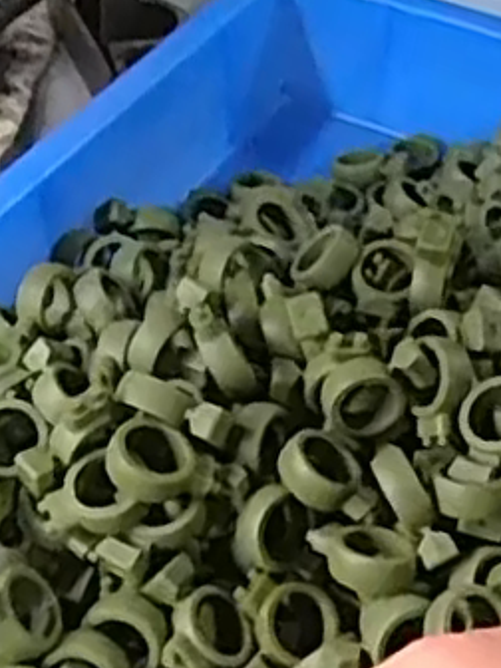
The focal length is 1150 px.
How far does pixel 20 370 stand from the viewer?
0.394 metres

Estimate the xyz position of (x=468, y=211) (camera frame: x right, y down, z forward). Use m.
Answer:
(0.090, -0.050, 0.474)

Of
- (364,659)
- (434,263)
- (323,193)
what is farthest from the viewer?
(323,193)

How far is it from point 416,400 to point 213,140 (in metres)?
0.274

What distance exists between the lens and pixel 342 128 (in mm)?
620

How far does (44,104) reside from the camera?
2.138 ft

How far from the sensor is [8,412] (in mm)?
384

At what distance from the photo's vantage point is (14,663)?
0.339m

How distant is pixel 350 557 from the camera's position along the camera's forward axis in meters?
0.350

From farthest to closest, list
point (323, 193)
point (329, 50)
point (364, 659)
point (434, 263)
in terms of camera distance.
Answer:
point (329, 50) → point (323, 193) → point (434, 263) → point (364, 659)

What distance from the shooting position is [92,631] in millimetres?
350

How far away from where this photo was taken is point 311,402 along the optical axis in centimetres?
39.0

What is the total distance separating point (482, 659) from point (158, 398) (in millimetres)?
175

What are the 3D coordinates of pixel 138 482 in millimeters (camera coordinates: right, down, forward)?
(-34, 44, 348)

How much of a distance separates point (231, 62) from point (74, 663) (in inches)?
14.11

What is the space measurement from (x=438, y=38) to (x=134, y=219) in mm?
185

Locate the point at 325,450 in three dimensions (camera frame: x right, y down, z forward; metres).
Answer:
(0.024, 0.038, 0.377)

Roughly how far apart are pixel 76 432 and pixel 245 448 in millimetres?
55

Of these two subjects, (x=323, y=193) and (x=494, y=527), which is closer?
(x=494, y=527)

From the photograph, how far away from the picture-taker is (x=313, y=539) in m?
0.366

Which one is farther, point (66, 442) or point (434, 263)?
point (434, 263)

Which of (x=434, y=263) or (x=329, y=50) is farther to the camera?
(x=329, y=50)

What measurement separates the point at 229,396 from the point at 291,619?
74mm
